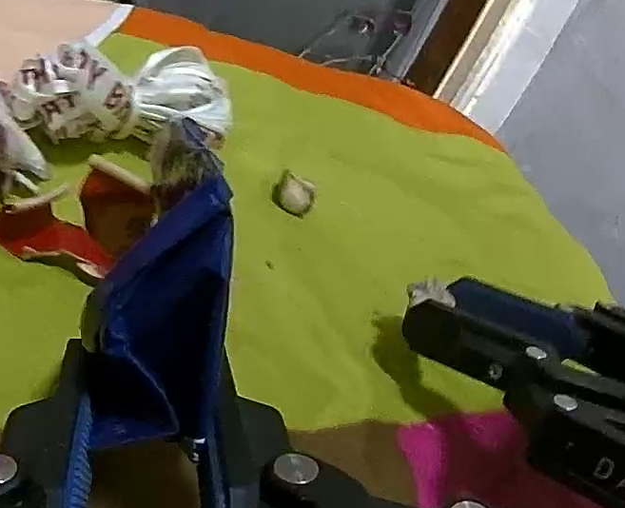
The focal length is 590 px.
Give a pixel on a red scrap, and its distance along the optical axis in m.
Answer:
(55, 233), 0.153 m

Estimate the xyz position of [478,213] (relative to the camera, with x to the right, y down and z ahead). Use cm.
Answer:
(9.6, -2.1, 32.7)

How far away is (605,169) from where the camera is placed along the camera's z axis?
90.3 cm

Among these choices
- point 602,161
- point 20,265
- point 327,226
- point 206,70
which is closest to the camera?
point 20,265

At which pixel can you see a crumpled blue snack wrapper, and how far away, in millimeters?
(169, 319), 93 millimeters

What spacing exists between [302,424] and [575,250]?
258mm

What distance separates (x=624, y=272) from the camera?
860 mm

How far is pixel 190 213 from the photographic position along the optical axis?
90 millimetres

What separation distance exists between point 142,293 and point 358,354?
11.7 cm

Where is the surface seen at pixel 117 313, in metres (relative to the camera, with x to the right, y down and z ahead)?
(-0.031, 0.010, 0.090)

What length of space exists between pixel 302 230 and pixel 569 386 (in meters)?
0.131

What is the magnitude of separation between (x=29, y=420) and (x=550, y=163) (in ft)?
3.461

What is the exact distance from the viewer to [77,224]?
162 mm

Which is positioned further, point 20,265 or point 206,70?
point 206,70

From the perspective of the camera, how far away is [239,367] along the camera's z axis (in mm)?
164

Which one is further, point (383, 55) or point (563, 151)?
point (383, 55)

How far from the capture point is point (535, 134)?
1027 mm

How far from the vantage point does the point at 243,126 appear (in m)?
0.275

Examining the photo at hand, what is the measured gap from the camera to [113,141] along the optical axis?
21.5 cm
